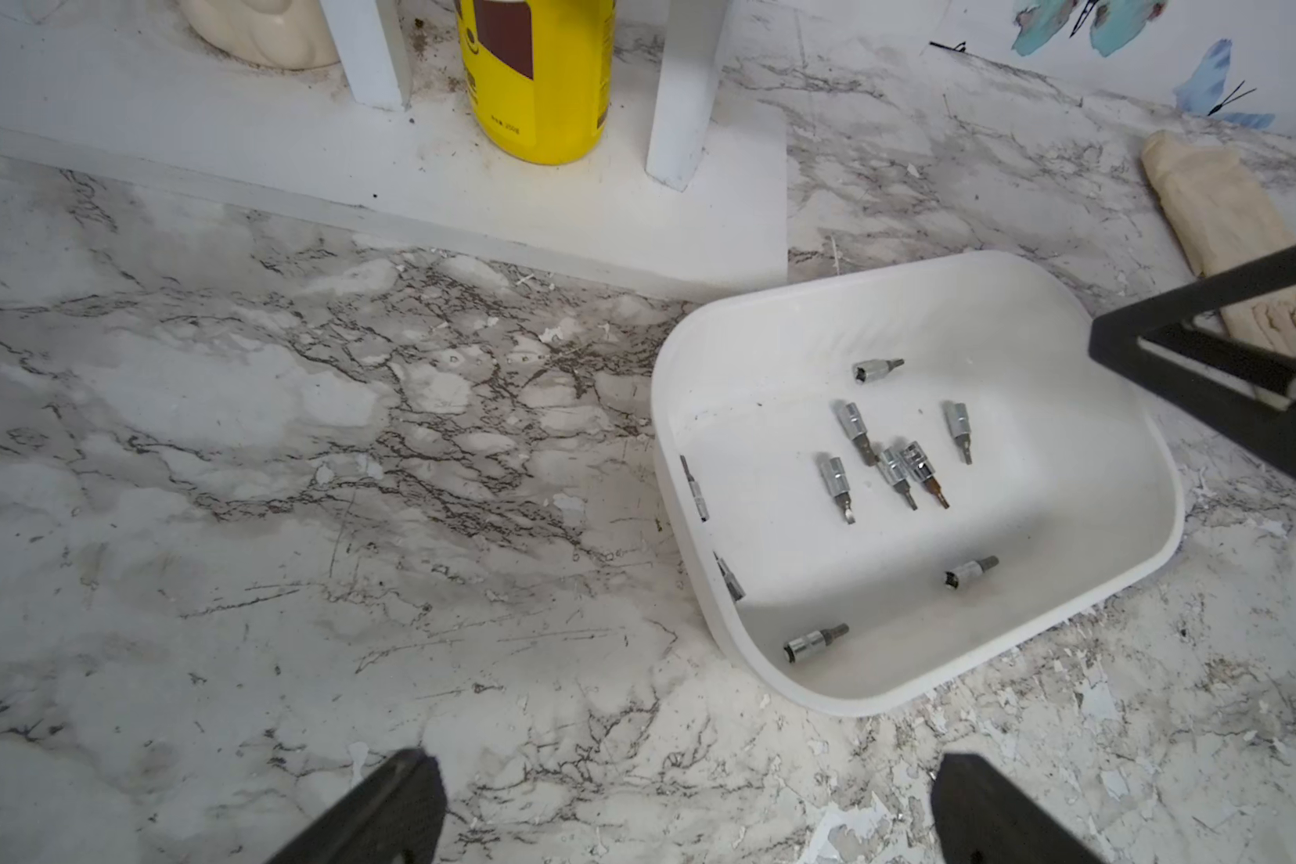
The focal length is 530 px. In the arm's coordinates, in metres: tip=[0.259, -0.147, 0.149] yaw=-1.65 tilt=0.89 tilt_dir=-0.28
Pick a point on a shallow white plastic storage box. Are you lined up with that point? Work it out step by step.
Shallow white plastic storage box: pixel (1066, 500)
Going straight down, the gripper lands at: (604, 742)
Error right in the image ≈ 0.258 m
Error up in the image ≈ 0.118 m
Image right, in the arm's axes = (cos(yaw), sin(yaw)) = (cos(-1.65), sin(-1.65)) = (-0.079, -0.997)
Image up, in the arm's axes = (-sin(yaw), cos(yaw)) = (0.997, -0.079)
Move = error right * image right + error up * image up = 0.258 * (-0.079, -0.997) + 0.118 * (0.997, -0.079) = (0.097, -0.267) m
Target = tip + move = (0.259, -0.147) + (0.097, -0.267) = (0.356, -0.414) m
Distance to move = sqrt(0.097^2 + (-0.267)^2) = 0.284 m
Lined up (within 0.02 m)? 0.284 >= 0.02, so no
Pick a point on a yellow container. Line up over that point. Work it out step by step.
Yellow container: pixel (534, 47)
Going straight down, the gripper lands at: (604, 742)
Error right in the image ≈ -0.056 m
Error up in the image ≈ 0.262 m
Image right, in the arm's axes = (cos(yaw), sin(yaw)) = (cos(-1.65), sin(-1.65)) = (-0.079, -0.997)
Image up, in the arm's axes = (-sin(yaw), cos(yaw)) = (0.997, -0.079)
Move = error right * image right + error up * image up = -0.056 * (-0.079, -0.997) + 0.262 * (0.997, -0.079) = (0.266, 0.035) m
Target = tip + move = (0.259, -0.147) + (0.266, 0.035) = (0.525, -0.112) m
Distance to move = sqrt(0.266^2 + 0.035^2) = 0.268 m
Lined up before the move (within 0.02 m)? 0.268 >= 0.02, so no
